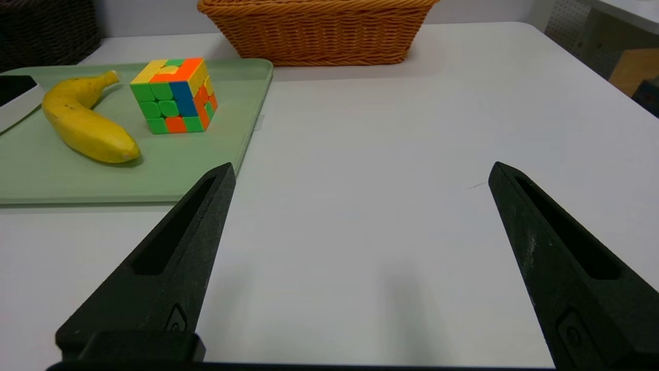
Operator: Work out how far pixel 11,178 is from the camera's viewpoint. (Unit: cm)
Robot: 29.3 cm
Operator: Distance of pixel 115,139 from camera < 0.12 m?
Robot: No
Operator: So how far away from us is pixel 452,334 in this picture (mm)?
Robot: 179 mm
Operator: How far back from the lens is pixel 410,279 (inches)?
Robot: 8.1 in
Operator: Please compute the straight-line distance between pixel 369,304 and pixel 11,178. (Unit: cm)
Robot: 33.0 cm
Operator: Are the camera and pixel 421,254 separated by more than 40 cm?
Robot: No
